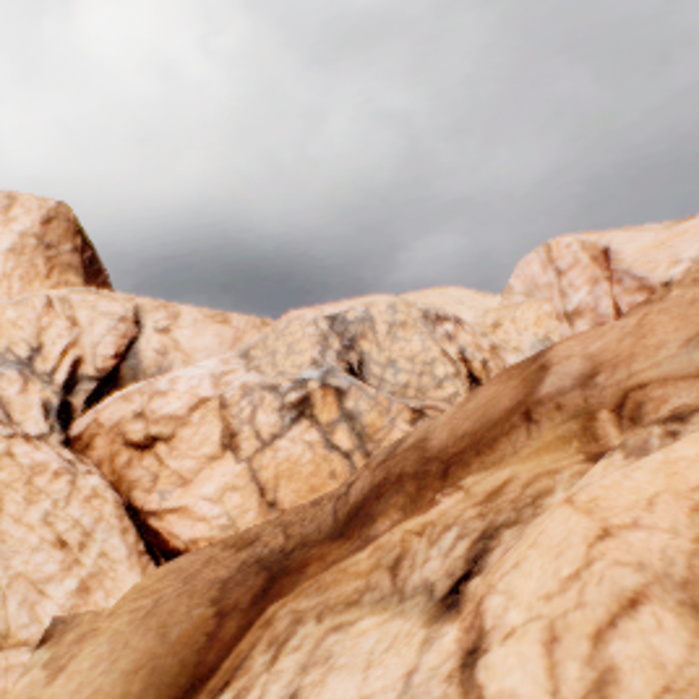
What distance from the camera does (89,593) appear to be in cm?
3120

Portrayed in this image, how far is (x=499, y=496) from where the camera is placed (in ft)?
25.9

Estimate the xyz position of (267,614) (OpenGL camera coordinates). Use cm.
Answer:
(-78, -253, -760)

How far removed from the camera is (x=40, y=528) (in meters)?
31.5

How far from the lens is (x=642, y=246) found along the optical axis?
163ft

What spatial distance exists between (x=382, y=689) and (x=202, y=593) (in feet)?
12.6

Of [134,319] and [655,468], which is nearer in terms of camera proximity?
[655,468]

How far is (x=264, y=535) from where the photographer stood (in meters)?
10.2

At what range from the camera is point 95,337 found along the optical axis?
39.7 m

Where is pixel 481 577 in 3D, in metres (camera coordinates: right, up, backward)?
(0.94, -1.66, -5.85)

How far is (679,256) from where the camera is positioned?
152 feet

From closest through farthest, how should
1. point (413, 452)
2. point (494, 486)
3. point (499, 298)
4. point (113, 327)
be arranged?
point (494, 486), point (413, 452), point (113, 327), point (499, 298)

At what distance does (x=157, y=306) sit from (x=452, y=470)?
121 ft

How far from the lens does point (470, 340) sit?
45202 millimetres

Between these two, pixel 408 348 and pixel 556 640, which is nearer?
pixel 556 640

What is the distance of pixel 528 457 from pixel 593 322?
46040 mm

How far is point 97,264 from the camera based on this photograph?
72.9m

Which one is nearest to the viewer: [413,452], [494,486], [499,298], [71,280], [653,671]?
[653,671]

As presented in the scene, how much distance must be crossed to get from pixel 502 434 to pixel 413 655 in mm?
3870

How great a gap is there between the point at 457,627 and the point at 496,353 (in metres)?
42.4

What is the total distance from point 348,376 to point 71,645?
101ft

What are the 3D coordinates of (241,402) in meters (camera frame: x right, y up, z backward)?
(-4.93, -2.62, -37.68)

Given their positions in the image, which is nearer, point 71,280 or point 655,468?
point 655,468
